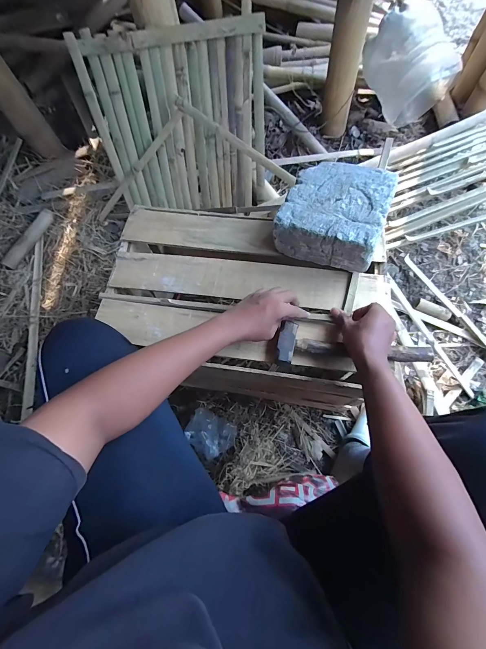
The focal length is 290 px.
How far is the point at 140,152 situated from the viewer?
894 mm

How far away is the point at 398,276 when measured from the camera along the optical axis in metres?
0.96

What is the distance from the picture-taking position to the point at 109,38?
73.1 centimetres

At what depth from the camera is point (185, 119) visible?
82.7 cm

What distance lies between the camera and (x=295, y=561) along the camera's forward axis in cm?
35.8

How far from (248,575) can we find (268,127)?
1349 millimetres

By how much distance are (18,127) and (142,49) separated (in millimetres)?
600

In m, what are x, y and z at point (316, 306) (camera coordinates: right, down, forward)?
(0.146, -0.036, 0.580)

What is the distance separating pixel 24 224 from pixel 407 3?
1482mm

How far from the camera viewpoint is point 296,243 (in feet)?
1.90

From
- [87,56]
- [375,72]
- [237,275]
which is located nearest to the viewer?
[237,275]

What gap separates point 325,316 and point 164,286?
1.107 feet

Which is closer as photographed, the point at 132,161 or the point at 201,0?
the point at 132,161

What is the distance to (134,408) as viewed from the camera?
0.38 metres

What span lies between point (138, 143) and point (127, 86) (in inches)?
5.16

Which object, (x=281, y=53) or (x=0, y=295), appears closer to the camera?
(x=0, y=295)

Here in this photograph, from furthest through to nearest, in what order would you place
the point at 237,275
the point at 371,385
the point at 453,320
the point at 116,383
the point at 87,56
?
the point at 453,320 > the point at 87,56 > the point at 237,275 > the point at 371,385 > the point at 116,383

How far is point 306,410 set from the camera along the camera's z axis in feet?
2.77

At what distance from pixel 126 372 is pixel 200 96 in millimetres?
820

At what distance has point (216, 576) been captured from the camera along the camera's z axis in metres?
0.30

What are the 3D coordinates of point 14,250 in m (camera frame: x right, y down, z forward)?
(-0.768, -0.251, 0.985)

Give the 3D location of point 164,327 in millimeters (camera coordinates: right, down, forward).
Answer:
(-159, 7, 598)

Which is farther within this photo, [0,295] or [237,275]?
[0,295]
